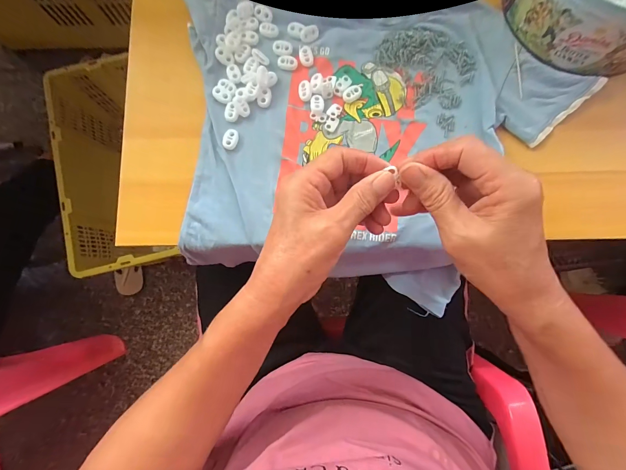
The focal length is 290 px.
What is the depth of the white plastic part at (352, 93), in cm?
32.5
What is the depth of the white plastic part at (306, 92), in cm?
32.2
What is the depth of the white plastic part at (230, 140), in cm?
31.7
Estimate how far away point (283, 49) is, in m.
0.33
